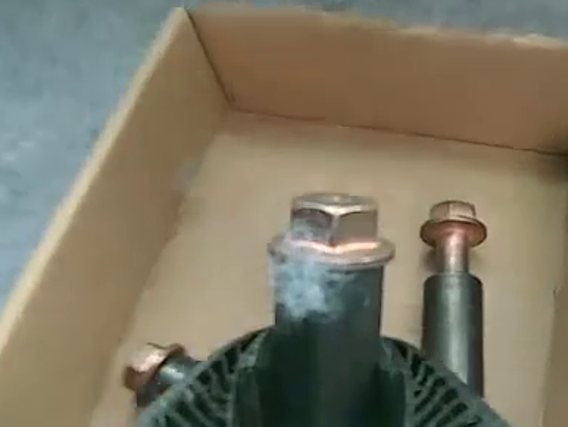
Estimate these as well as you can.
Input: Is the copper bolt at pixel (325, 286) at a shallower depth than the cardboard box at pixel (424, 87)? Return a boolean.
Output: true
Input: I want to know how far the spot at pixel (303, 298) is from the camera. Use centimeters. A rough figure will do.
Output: 10cm
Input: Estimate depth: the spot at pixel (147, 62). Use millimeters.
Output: 212mm
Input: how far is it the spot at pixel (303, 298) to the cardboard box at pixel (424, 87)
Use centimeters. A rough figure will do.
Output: 13cm
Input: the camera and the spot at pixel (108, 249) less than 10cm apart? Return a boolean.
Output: false
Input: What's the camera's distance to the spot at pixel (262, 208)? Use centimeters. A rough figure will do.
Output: 23cm
